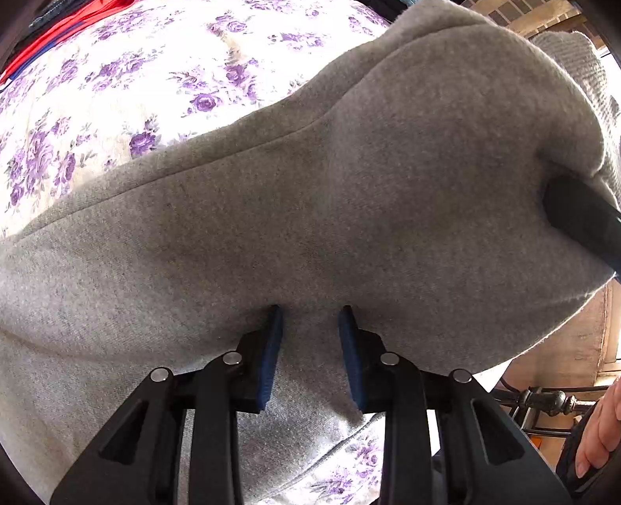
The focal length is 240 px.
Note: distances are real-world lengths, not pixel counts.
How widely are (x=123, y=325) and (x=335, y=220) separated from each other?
10.9 centimetres

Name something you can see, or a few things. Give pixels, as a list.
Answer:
- metal bed rail (548, 400)
- floral bedspread (114, 86)

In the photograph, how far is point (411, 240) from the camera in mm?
100

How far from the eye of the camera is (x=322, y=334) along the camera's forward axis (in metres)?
0.11

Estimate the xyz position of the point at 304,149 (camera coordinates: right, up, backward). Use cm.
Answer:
(-0.3, 5.3, -11.6)

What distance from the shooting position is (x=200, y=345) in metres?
0.09

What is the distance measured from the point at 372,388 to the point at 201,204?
0.10 m

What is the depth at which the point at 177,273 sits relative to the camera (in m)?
0.09

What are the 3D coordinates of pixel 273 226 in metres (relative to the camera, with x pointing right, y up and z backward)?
(-0.017, 0.012, -0.109)

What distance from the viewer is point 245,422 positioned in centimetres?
8.7

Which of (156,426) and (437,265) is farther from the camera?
(437,265)

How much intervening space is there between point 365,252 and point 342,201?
0.03 metres

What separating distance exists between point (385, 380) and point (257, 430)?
0.219 feet

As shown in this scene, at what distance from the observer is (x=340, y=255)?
11.1 centimetres

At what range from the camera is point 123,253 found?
85 millimetres

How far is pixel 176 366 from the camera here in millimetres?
87

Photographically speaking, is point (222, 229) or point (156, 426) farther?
point (222, 229)

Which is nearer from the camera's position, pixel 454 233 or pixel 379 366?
pixel 379 366
